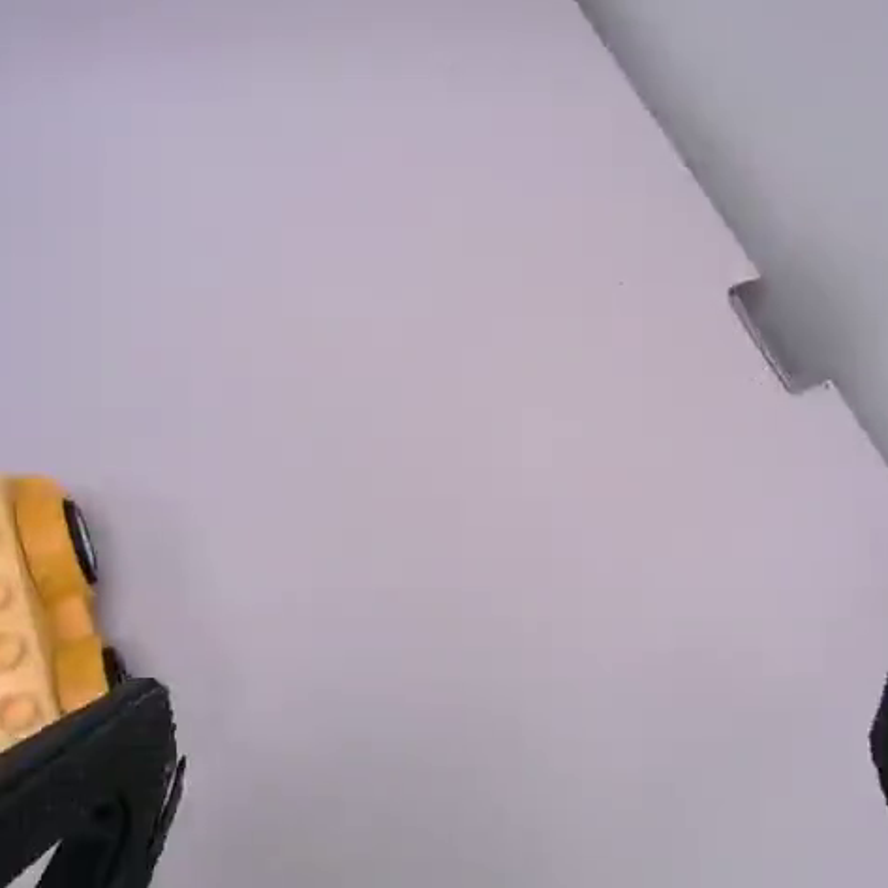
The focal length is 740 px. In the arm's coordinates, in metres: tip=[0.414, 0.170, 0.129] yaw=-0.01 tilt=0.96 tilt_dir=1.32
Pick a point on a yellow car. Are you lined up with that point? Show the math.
Yellow car: at (15, 654)
Where the gripper would land if it went straight down: (364, 778)
Gap right in the image ≈ -0.096 m
Gap up in the image ≈ 0.027 m
Image right, in the arm's axes = (cos(yaw), sin(yaw)) = (cos(-0.01), sin(-0.01)) = (1.000, -0.010)
Image up, in the arm's axes = (-sin(yaw), cos(yaw)) = (0.010, 1.000)
Move = gap right * image right + gap up * image up = -0.096 * (1.000, -0.010) + 0.027 * (0.010, 1.000) = (-0.096, 0.028) m
New position = tip + move = (0.414, 0.170) + (-0.096, 0.028) = (0.318, 0.198) m
Distance to move = sqrt((-0.096)^2 + 0.028^2) = 0.100 m
Lined up (within 0.02 m)? 0.100 >= 0.02, so no
